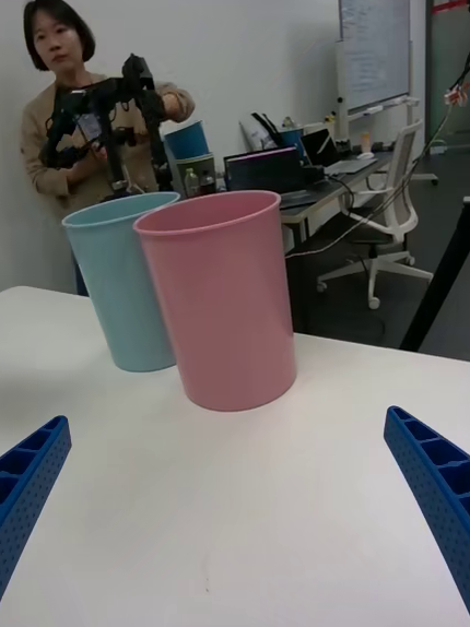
Input: Between the light blue bin @ <121, 280> and the pink bin @ <221, 296>, which is further from where the shot was taken?
Output: light blue bin
Input: Between the spot at pixel <231, 622> and the spot at pixel <357, 90>, which is further from where the shot was taken?
Output: spot at pixel <357, 90>
Input: Between the spot at pixel <263, 0> and the spot at pixel <87, 508>, which is further from where the shot was taken?
Output: spot at pixel <263, 0>
